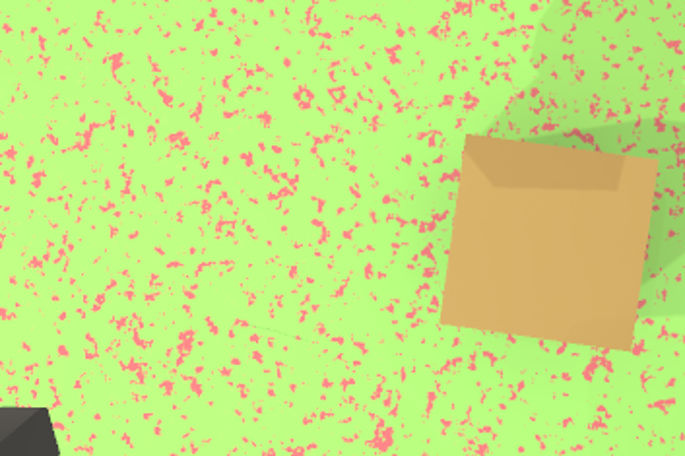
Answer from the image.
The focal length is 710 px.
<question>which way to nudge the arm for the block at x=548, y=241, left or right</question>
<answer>right</answer>
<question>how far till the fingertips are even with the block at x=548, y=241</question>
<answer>8.9 centimetres</answer>
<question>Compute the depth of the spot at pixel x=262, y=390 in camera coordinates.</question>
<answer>22.3 centimetres</answer>
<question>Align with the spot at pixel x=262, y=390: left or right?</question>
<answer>left</answer>
